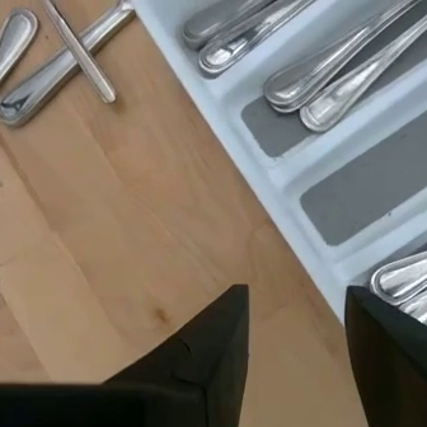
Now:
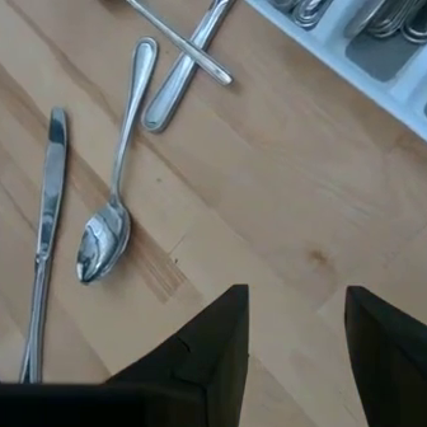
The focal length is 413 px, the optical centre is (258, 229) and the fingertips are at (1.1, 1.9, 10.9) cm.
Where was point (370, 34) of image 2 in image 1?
[269, 105]
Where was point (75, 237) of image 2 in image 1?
out of view
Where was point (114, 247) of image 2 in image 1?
out of view
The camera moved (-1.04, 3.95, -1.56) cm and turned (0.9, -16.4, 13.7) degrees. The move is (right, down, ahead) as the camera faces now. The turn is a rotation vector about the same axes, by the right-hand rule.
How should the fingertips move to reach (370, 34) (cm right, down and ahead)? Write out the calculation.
Same point in image 1: (269, 105)
Lens distortion: small
With the camera's turn undone = (269, 105) rotated by (-0.9, 16.4, -13.7) degrees = (359, 94)
Parallax in y = 94 − 34 = 60 px
Pixels from centre = 94 − 229 = -135 px
Depth = (focal length × move down − pixels from centre × move ahead) ÷ parallax = (413 × 3.95 − (-135) × (-1.56)) ÷ 60 = (1631.35 − 210.6) ÷ 60 = 1420.75 ÷ 60 = 23.7 cm
Right of the camera = (x − centre x) × depth ÷ focal length = (370 − 258) × 23.7 ÷ 413 = 6.4 cm
Down from the camera = (y − centre y) × depth ÷ focal length = (34 − 229) × 23.7 ÷ 413 = -11.2 cm
From the fingertips = (right, down, depth) − fingertips = (6.4, -11.2, 23.7) − (1.1, 1.9, 10.9) = (5.3, -13.1, 12.8) cm
Between the fingers? no
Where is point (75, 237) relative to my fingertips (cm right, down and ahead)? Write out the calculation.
Same point in image 1: out of view, so can't triangulate
Depth by eye ≈ 31.4 cm
Right of the camera = (x − centre x) × depth ÷ focal length = (75 − 258) × 31.4 ÷ 413 = -13.9 cm
Down from the camera = (y − centre y) × depth ÷ focal length = (237 − 229) × 31.4 ÷ 413 = 0.6 cm
From the fingertips = (right, down, depth) − fingertips = (-13.9, 0.6, 31.4) − (1.1, 1.9, 10.9) = (-15.0, -1.3, 20.5) cm
Between the fingers? no
